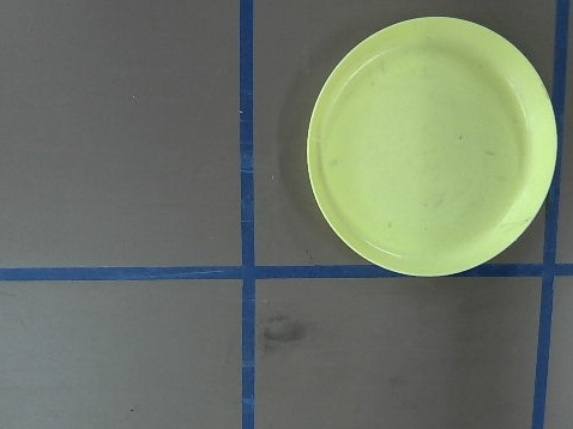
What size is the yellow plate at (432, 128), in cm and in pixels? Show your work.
Physical size ≈ 18.6 cm
Opposite edges: (340, 237), (522, 55)
Size in pixels = √((522 - 340)² + (237 - 55)²) = 257 px
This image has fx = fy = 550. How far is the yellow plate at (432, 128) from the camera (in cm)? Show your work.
Depth = focal length · physical size / size in pixels = 550 · 18.6 / 257 = 39.8 cm
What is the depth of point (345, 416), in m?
0.448
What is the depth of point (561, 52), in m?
0.416
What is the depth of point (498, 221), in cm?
42.4
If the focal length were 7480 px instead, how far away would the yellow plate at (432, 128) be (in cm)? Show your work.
Depth = focal length · physical size / size in pixels = 7480 · 18.6 / 257 = 541.4 cm
